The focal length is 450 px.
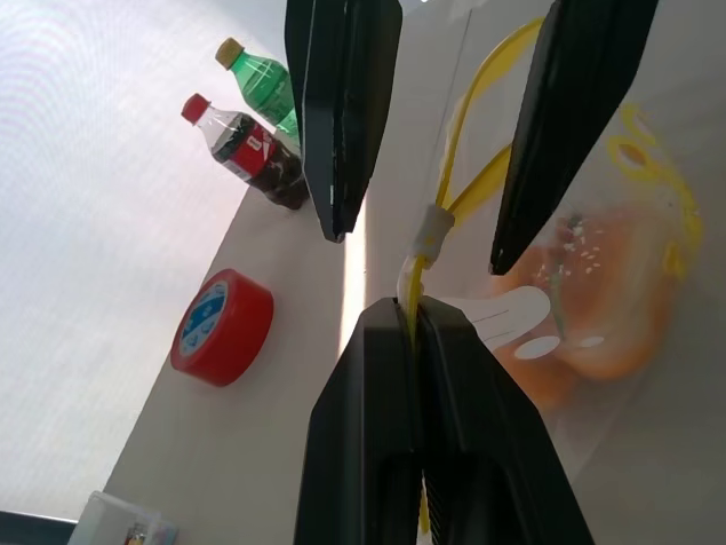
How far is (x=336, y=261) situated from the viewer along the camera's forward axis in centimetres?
43.1

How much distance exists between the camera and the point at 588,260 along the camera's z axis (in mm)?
181

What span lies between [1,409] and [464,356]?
2.636 ft

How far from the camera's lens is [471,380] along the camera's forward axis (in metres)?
0.066

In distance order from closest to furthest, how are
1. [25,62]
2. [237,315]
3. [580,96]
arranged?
[580,96]
[237,315]
[25,62]

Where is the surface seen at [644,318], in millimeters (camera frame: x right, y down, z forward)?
(110, 18, 175)

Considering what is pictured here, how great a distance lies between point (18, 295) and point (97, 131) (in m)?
0.282

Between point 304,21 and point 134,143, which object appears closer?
point 304,21

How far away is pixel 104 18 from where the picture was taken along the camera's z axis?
70.7 cm

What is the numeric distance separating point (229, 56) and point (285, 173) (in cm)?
15.9

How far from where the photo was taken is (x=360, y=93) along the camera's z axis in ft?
0.265

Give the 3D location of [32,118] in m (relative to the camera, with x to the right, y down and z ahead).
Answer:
(-0.496, -0.231, 0.672)

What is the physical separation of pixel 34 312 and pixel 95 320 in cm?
8.1

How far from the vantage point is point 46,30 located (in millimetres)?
673

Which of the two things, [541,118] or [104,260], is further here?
[104,260]

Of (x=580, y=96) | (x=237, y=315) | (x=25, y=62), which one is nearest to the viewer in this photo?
(x=580, y=96)

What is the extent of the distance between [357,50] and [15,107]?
80.0 centimetres

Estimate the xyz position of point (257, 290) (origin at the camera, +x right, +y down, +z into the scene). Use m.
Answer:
(-0.110, 0.019, 0.475)

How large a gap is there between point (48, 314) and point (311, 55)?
76.3 cm

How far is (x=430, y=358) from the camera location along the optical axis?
0.237ft

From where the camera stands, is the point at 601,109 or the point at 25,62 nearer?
the point at 601,109

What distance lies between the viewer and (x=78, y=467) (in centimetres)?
70.2

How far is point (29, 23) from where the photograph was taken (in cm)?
66.0
